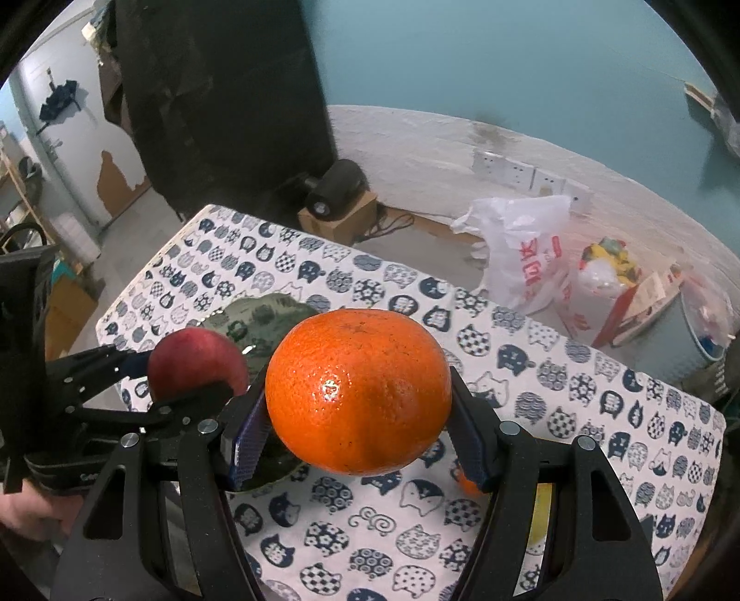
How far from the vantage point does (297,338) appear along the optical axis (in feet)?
0.303

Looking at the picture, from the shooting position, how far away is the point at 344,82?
69.4 cm

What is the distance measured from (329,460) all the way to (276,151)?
2.811 ft

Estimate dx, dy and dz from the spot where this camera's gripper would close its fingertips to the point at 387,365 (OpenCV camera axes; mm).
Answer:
(7, -18, -50)

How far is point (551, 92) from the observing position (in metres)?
0.399

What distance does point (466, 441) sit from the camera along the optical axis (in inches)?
3.03

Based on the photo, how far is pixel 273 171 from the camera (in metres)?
0.773

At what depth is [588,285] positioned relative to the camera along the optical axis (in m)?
0.468

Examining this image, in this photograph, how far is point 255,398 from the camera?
9.0 cm

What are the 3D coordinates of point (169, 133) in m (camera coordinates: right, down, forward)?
(-0.472, -0.415, 0.508)

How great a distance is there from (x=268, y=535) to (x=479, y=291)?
759 millimetres

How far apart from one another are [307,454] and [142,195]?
274.0 cm

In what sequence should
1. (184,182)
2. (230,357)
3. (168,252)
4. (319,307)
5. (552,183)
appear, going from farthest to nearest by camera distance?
(184,182)
(552,183)
(168,252)
(319,307)
(230,357)

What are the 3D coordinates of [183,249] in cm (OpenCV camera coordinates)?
(-37.3, -10.7, 52.3)

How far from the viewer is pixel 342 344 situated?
8.4cm

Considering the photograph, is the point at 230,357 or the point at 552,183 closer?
the point at 230,357

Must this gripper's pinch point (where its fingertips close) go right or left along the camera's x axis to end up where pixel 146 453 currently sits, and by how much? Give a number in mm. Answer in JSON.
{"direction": "left", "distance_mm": 65}

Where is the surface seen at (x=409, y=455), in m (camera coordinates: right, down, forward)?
(0.016, 0.048, 0.078)

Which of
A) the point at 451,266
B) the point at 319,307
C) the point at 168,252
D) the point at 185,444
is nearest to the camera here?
the point at 185,444

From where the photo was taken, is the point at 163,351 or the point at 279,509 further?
the point at 279,509

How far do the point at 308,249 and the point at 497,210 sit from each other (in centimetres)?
47.5

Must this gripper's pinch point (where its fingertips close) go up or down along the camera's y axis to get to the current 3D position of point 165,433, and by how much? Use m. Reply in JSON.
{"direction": "down", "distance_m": 0.029}

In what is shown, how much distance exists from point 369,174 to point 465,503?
38.33 inches

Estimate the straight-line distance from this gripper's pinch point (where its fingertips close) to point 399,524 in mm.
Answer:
202

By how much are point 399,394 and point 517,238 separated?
650mm

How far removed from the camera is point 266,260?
1.503 ft

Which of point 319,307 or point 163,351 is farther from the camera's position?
point 319,307
